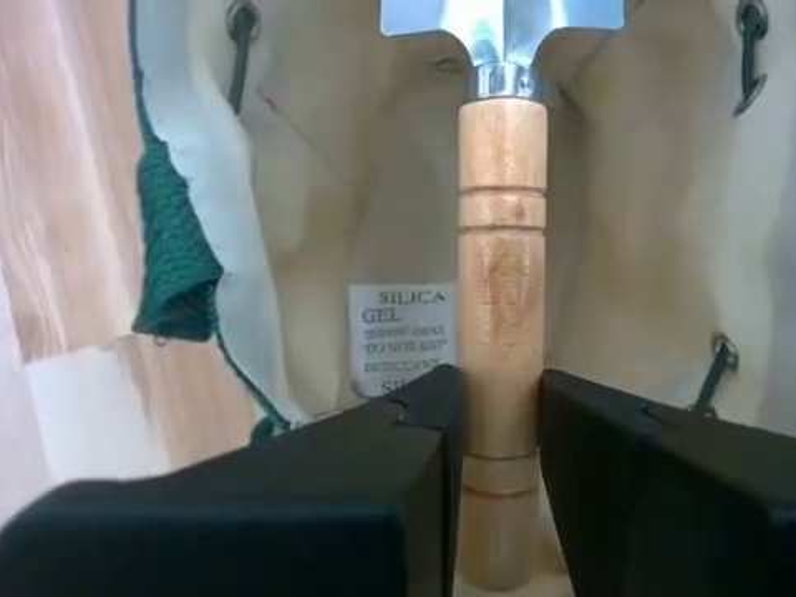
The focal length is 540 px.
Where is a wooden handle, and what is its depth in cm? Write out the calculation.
Pixel: (503, 123)
Endpoints: (458, 343), (542, 344)
Size in pixels = sqrt((542 - 458)^2 + (344 - 343)^2) = 84 px
Physical size: about 1.6 cm
Distance from the camera = focal length * physical size / size in pixels = 540 * 1.6 / 84 = 10.3 cm
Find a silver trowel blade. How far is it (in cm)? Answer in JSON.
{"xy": [503, 27], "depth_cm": 10.3}
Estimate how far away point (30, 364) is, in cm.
21.0
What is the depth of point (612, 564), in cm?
6.9
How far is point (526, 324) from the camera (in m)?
0.100
